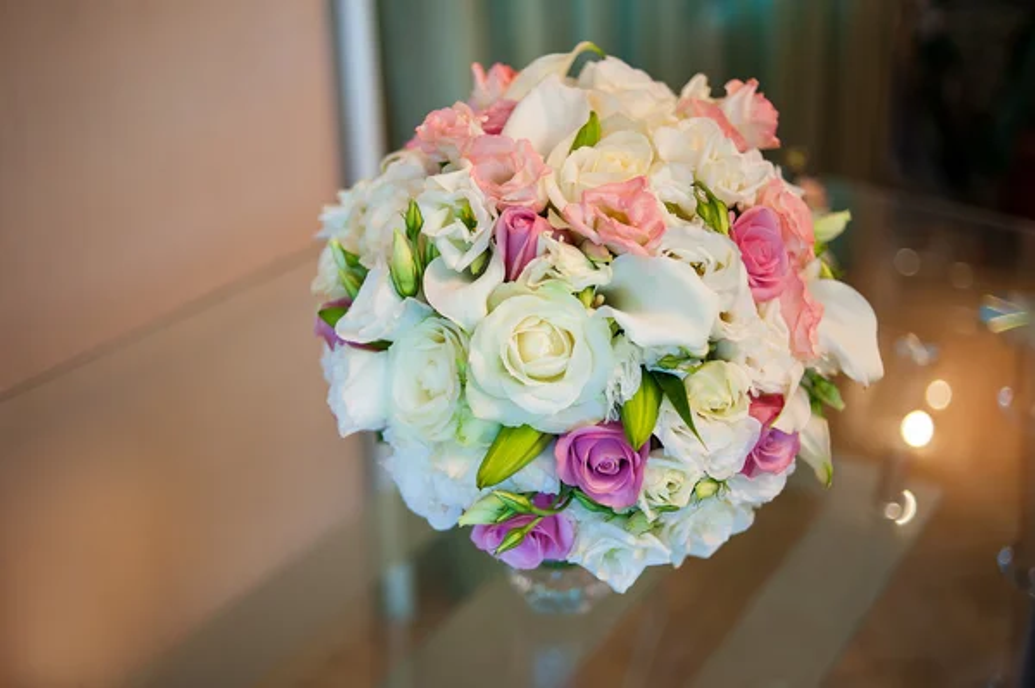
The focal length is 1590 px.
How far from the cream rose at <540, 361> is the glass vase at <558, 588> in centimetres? 25.6 centimetres
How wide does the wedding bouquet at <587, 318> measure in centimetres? 25.9 centimetres
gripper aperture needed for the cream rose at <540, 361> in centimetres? 6.2 centimetres
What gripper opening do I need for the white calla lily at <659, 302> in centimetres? 4.9 centimetres
